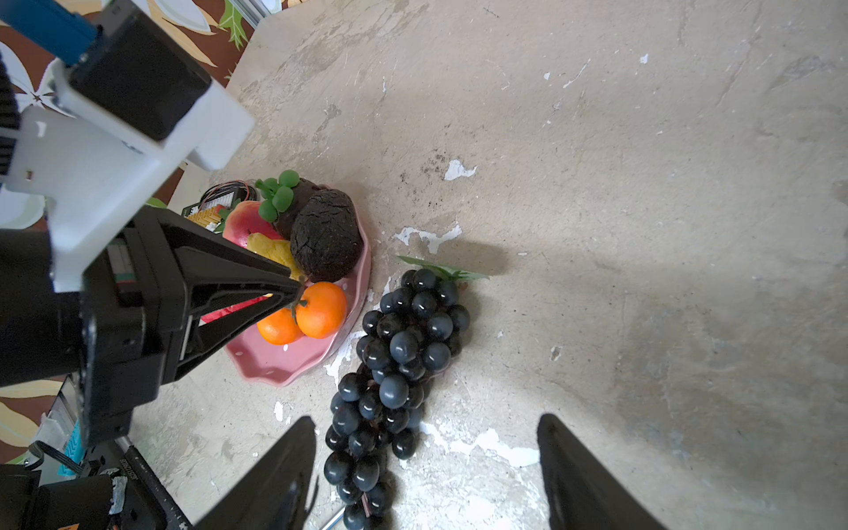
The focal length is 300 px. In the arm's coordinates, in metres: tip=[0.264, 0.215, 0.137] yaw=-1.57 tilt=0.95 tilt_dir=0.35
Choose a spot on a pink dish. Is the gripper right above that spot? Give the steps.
Pink dish: pixel (266, 363)
Where the gripper would land: (506, 418)
Error right in the image ≈ -0.230 m
Error up in the image ≈ 0.042 m
Image right, in the arm's axes = (cos(yaw), sin(yaw)) = (cos(-1.57), sin(-1.57)) = (0.001, -1.000)
Image up, in the arm's axes = (-sin(yaw), cos(yaw)) = (1.000, 0.001)
Move = error right · image right + error up · image up = -0.230 · (0.001, -1.000) + 0.042 · (1.000, 0.001) = (0.042, 0.230) m
Goal = tip + move = (0.264, 0.215) + (0.042, 0.230) = (0.306, 0.445) m
Length of the move = √(0.042² + 0.230²) = 0.234 m
Lined up (within 0.02 m)? 0.234 ≥ 0.02, so no
